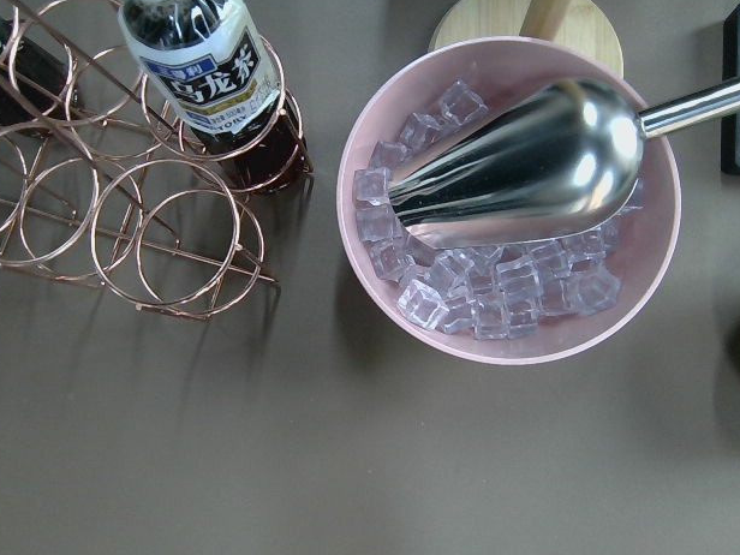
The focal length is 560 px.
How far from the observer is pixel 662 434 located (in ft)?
1.281

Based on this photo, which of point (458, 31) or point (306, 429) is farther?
point (458, 31)

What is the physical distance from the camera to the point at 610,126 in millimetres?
304

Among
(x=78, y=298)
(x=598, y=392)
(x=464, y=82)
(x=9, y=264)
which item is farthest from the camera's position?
(x=78, y=298)

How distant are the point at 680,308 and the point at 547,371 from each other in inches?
4.23

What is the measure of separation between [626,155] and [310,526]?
1.041ft

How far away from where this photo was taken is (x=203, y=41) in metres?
0.254

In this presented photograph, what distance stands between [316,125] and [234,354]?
0.189 meters

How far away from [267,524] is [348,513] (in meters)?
0.059

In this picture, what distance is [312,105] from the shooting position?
0.440 meters

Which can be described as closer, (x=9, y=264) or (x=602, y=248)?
(x=9, y=264)

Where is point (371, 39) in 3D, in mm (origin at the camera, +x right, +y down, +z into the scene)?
(1, -192, 445)

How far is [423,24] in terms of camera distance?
445 millimetres

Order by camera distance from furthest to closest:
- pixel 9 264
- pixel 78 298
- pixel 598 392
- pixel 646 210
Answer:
1. pixel 78 298
2. pixel 598 392
3. pixel 646 210
4. pixel 9 264

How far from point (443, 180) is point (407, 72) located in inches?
2.70

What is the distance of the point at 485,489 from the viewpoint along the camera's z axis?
1.284 feet

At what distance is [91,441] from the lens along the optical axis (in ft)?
1.348

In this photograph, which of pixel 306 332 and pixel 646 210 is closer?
pixel 646 210

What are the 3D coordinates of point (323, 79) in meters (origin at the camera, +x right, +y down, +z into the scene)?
(-0.037, -0.158, 0.442)

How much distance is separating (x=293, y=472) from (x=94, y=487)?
0.148 m

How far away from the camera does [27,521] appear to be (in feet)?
1.329

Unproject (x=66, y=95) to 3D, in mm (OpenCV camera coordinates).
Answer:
(-216, -129, 392)

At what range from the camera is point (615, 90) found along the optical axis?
1.036 feet
